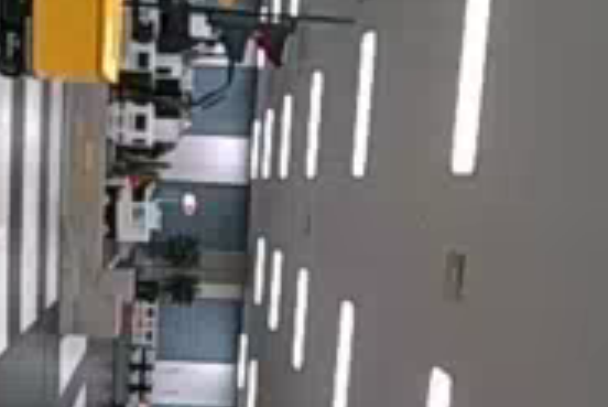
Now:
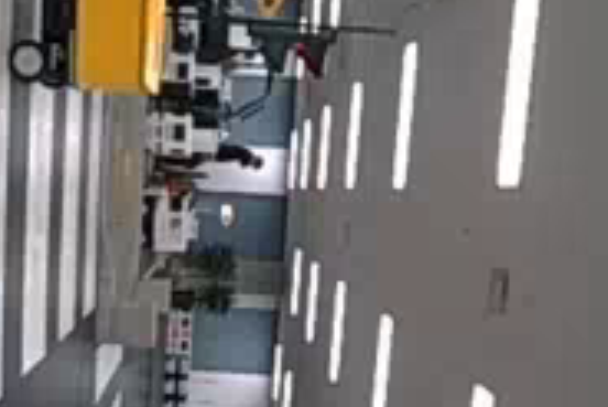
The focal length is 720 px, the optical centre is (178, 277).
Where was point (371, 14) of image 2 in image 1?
[330, 3]
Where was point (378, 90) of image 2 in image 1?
[337, 78]
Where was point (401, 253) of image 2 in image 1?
[361, 240]
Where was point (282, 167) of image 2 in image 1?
[244, 156]
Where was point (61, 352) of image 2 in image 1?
[23, 344]
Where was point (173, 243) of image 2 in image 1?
[136, 233]
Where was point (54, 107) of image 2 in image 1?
[12, 96]
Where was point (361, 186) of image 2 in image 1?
[322, 174]
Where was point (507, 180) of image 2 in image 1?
[461, 166]
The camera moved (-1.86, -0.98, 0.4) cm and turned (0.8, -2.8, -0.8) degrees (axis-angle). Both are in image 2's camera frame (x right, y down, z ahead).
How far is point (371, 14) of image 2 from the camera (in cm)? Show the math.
Same point in image 1: (330, 3)
Lens distortion: small
Without the rotation = (330, 3) rotated by (-0.8, 2.8, 0.8) degrees = (370, 14)
Shift in x = 370 − 371 = -1 px, too small to triangulate
Estimated depth ≈ 786.7 cm
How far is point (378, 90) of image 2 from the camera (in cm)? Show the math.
Same point in image 1: (337, 78)
Lens distortion: small
Without the rotation = (337, 78) rotated by (-0.8, 2.8, 0.8) degrees = (376, 89)
Shift in x = 376 − 378 = -2 px, too small to triangulate
Estimated depth ≈ 737.5 cm
